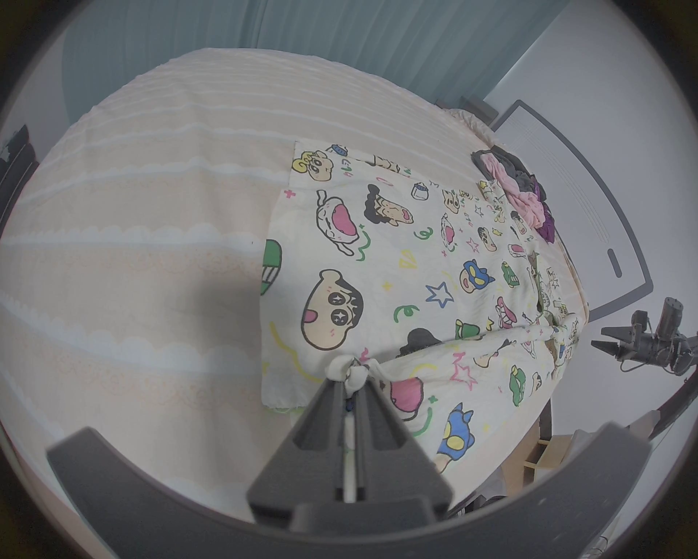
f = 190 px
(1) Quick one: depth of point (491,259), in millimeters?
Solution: Around 223 mm.
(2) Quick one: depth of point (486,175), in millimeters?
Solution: Around 431 mm.
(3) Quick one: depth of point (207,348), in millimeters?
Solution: Around 85 mm.
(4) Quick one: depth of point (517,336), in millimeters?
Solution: Around 154 mm.
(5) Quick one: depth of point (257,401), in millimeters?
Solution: Around 84 mm.
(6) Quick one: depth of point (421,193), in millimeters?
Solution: Around 220 mm.
